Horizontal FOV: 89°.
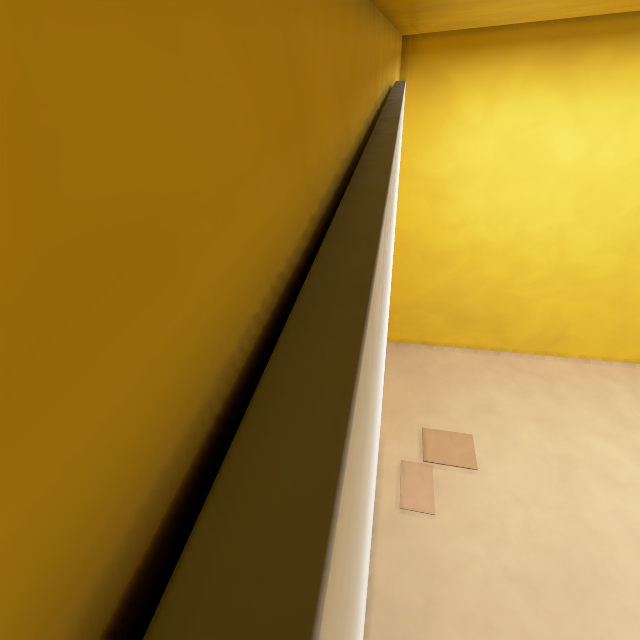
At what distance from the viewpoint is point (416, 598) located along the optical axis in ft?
6.356

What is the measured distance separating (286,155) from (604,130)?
291.2 cm

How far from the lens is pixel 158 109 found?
8.0 centimetres

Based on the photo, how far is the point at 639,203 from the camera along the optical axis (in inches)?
91.09

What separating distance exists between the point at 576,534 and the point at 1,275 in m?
3.042

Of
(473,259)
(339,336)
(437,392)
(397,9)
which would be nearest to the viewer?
(339,336)

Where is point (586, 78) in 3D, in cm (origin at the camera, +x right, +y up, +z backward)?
(161.3, 146.2, -196.6)

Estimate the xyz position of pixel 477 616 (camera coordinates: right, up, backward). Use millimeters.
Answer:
(901, -1696, -1857)

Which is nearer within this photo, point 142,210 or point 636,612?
point 142,210

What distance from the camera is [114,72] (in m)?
0.068

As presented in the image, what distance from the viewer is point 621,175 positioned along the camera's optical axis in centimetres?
223.3

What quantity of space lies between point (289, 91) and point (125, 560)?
0.202 m

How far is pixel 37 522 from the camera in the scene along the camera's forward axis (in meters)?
0.059

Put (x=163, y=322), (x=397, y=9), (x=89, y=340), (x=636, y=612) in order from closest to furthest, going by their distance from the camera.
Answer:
(x=89, y=340), (x=163, y=322), (x=397, y=9), (x=636, y=612)

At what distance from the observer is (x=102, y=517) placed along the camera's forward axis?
2.89 inches

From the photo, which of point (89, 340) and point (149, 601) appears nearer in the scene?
point (89, 340)

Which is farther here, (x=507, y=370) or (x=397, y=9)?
(x=507, y=370)

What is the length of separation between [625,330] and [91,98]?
4.045 m

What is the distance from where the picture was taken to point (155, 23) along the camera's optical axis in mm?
77

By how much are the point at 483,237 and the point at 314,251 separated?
2.873 metres

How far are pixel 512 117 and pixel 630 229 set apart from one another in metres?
1.269

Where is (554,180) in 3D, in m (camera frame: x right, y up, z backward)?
(1.686, 1.003, -2.334)

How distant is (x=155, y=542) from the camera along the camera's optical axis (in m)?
0.092
